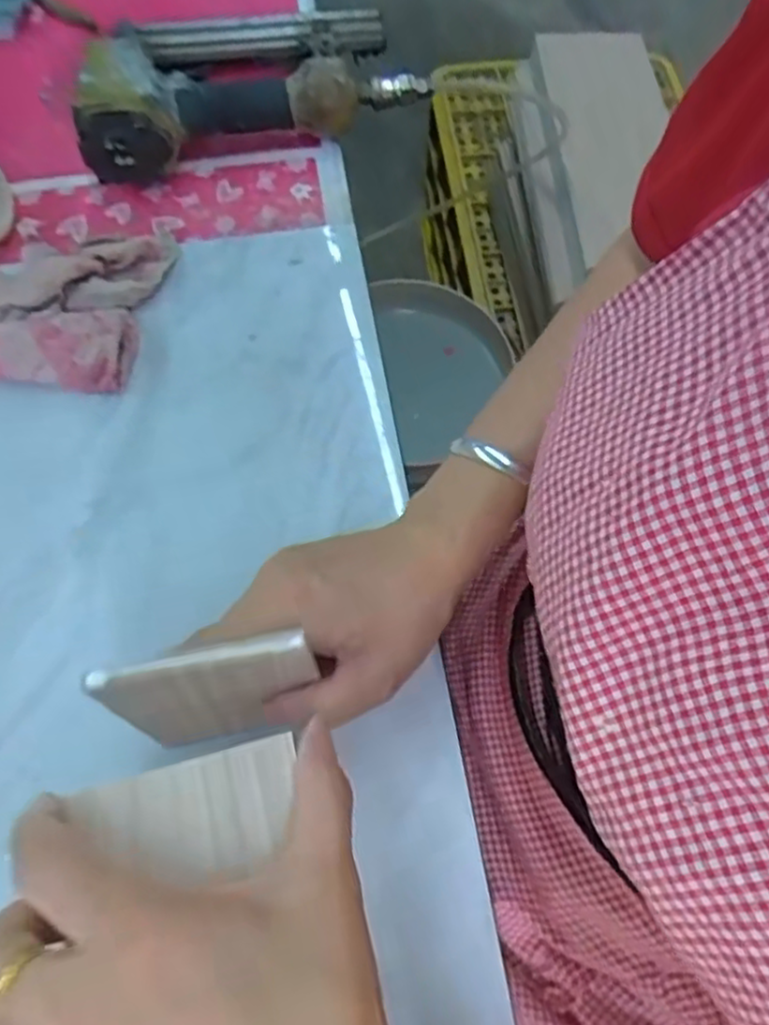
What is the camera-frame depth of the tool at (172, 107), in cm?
54.0
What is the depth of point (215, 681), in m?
0.31
